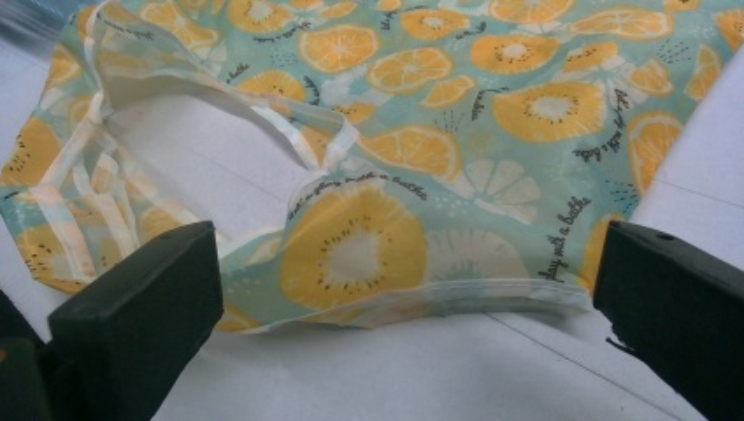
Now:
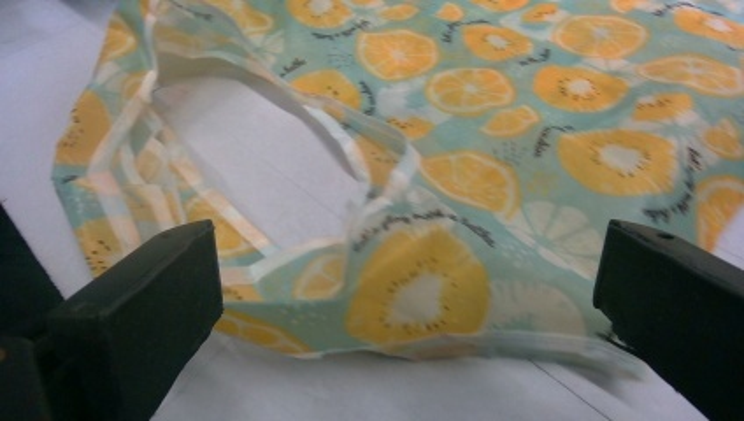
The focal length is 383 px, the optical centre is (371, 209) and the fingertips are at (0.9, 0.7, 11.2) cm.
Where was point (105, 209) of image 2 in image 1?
[46, 217]
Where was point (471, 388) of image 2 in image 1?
[429, 348]
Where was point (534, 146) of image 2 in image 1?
[471, 110]
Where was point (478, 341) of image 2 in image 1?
[423, 295]
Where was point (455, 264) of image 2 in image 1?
[388, 219]
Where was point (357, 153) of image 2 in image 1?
[303, 143]
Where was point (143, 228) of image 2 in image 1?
[90, 232]
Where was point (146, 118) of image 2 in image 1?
[100, 140]
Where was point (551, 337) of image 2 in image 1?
[495, 282]
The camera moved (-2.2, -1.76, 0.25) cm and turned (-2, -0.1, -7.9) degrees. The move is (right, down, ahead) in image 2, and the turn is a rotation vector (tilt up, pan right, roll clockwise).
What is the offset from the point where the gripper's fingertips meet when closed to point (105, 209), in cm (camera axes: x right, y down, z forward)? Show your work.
In image 1: (46, 217)
Lens distortion: small
Without the rotation = (46, 217) rotated by (2, 0.1, 7.9) degrees = (49, 159)
Parallax in x = 49 - 105 = -56 px
Pixels from centre = 49 - 371 = -322 px
Depth = (focal length · move right - pixels from centre · move ahead) / parallax = (383 · (-2.2) - (-322) · 0.25) / (-56) = (-842.6 - (-80.5)) / (-56) = -762.1 / (-56) = 13.6 cm
Right of the camera ≈ -9.6 cm
Down from the camera ≈ 0.0 cm
From the fingertips = (right, down, depth) - fingertips = (-9.6, 0.0, 13.6) - (0.9, 0.7, 11.2) = (-10.5, -0.7, 2.4) cm
Is that point where the fingertips would close? no
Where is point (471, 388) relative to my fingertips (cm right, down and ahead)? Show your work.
In image 1: (429, 348)
Lens distortion: small
Without the rotation = (429, 348) rotated by (2, 0.1, 7.9) degrees = (410, 340)
Parallax in x = 410 - 471 = -61 px
Pixels from centre = 410 - 371 = 39 px
Depth = (focal length · move right - pixels from centre · move ahead) / parallax = (383 · (-2.2) - 39 · 0.25) / (-61) = (-842.6 - 9.75) / (-61) = -852.35 / (-61) = 14.0 cm
Right of the camera = (x - centre x) · depth / focal length = (471 - 371) · 14.0 / 383 = 3.7 cm
Down from the camera = (y - centre y) · depth / focal length = (388 - 209) · 14.0 / 383 = 6.5 cm
From the fingertips = (right, down, depth) - fingertips = (3.7, 6.5, 14.0) - (0.9, 0.7, 11.2) = (2.8, 5.8, 2.8) cm
Is that point where the fingertips would close? no
